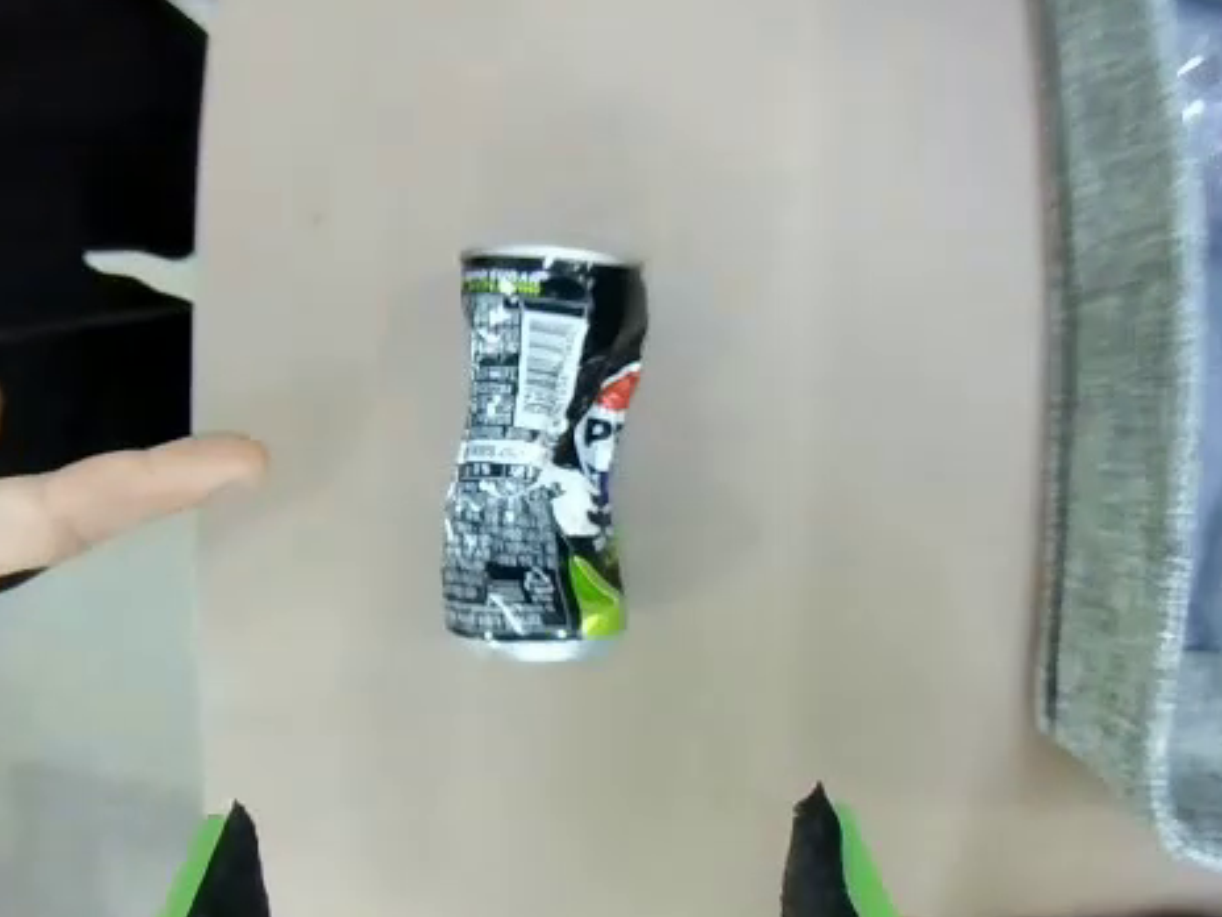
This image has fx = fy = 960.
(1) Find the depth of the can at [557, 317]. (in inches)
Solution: About 9.2in.
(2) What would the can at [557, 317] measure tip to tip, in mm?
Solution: About 107mm.
